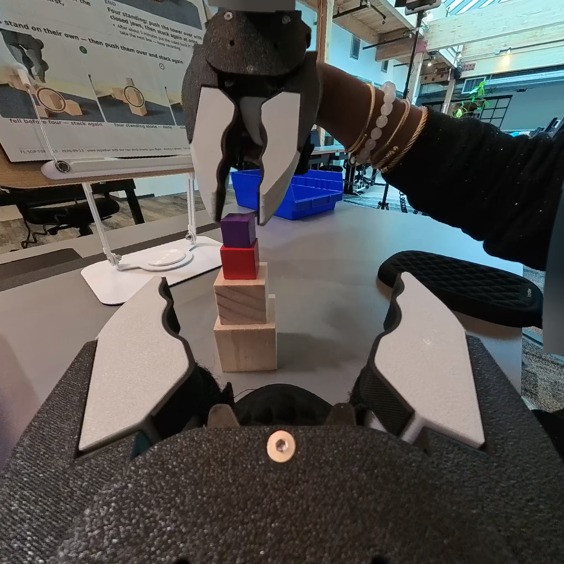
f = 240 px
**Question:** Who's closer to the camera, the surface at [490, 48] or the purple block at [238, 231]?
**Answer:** The closer one is the purple block at [238, 231].

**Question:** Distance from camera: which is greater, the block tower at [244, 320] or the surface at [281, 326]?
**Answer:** I think the surface at [281, 326].

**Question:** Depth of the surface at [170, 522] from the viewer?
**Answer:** Roughly 40 millimetres.

